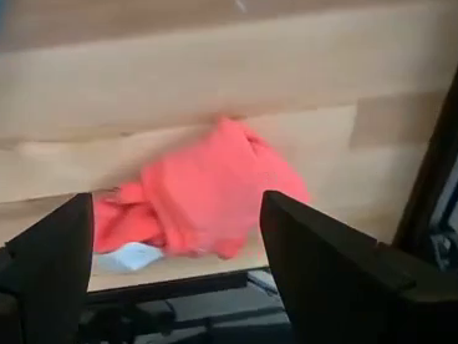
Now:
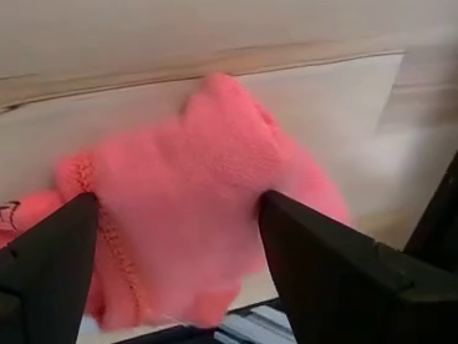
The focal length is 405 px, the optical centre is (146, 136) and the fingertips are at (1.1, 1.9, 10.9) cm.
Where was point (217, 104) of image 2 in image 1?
[223, 136]
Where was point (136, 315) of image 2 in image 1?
[183, 248]
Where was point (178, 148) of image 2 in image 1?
[206, 158]
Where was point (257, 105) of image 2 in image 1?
[251, 136]
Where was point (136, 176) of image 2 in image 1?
[181, 176]
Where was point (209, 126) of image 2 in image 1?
[220, 149]
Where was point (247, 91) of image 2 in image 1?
[244, 128]
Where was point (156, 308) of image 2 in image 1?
[194, 245]
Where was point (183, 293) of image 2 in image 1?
[209, 238]
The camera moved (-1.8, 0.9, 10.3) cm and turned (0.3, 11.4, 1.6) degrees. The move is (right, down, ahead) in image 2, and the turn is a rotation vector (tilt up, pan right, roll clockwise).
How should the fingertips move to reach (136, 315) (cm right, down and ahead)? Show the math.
Same point in image 1: (183, 248)
Lens distortion: small
Without the rotation = (183, 248) rotated by (-0.3, -11.4, -1.6) degrees = (105, 250)
Shift in y = 250 - 315 = -65 px
Pixels from centre = 250 - 136 = 114 px
Depth = (focal length × move down - pixels from centre × move ahead) / shift = (405 × 0.9 - 114 × 10.3) / (-65) = (364.5 - 1174.2) / (-65) = -809.7 / (-65) = 12.5 cm
Right of the camera = (x - centre x) × depth / focal length = (136 - 146) × 12.5 / 405 = -0.3 cm
Down from the camera = (y - centre y) × depth / focal length = (315 - 136) × 12.5 / 405 = 5.5 cm
From the fingertips = (right, down, depth) - fingertips = (-0.3, 5.5, 12.5) - (1.1, 1.9, 10.9) = (-1.4, 3.6, 1.6) cm
Would closing now pinch that exact spot? no
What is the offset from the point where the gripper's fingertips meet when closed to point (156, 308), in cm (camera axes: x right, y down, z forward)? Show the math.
Same point in image 1: (194, 245)
Lens distortion: small
Without the rotation = (194, 245) rotated by (-0.3, -11.4, -1.6) degrees = (116, 247)
Shift in y = 247 - 308 = -61 px
Pixels from centre = 247 - 136 = 111 px
Depth = (focal length × move down - pixels from centre × move ahead) / shift = (405 × 0.9 - 111 × 10.3) / (-61) = (364.5 - 1143.3) / (-61) = -778.8 / (-61) = 12.8 cm
Right of the camera = (x - centre x) × depth / focal length = (156 - 146) × 12.8 / 405 = 0.3 cm
Down from the camera = (y - centre y) × depth / focal length = (308 - 136) × 12.8 / 405 = 5.4 cm
From the fingertips = (right, down, depth) - fingertips = (0.3, 5.4, 12.8) - (1.1, 1.9, 10.9) = (-0.8, 3.5, 1.9) cm
Would closing now pinch that exact spot? no
